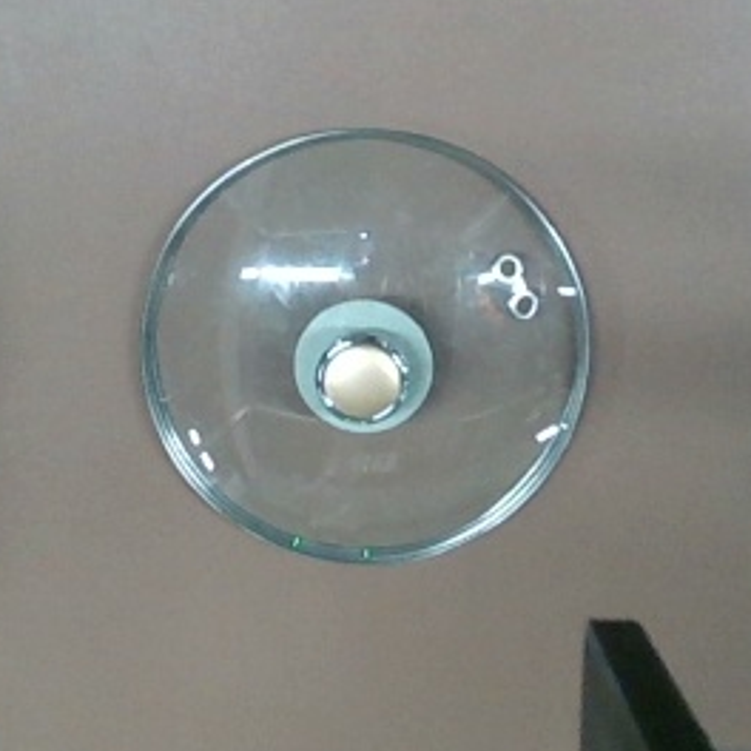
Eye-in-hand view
Quick one: is the lid near (368, 328) under 100 mm wide?
No
How far into the scene is the lid near (368, 328), counting from the camera? [mm]
548 mm
